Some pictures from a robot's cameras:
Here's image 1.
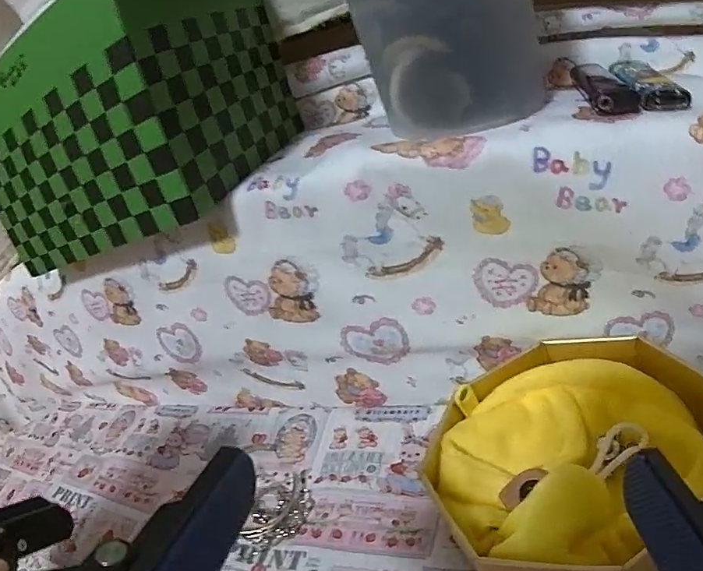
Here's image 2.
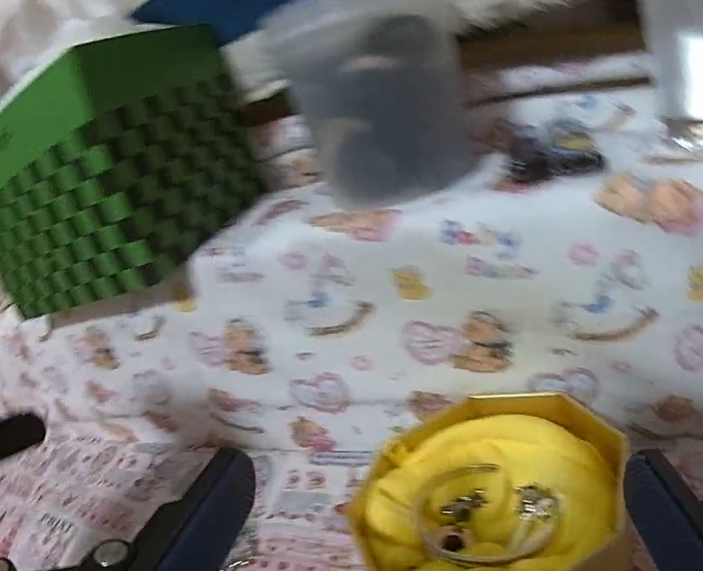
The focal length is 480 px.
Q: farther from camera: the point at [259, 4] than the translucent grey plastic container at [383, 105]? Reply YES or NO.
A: YES
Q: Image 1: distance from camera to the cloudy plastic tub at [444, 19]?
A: 0.168 meters
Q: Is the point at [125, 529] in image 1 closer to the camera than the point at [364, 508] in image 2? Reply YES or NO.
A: NO
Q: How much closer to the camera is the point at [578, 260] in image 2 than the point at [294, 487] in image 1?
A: 0.065 meters
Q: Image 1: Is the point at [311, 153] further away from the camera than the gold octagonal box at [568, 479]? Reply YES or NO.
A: YES
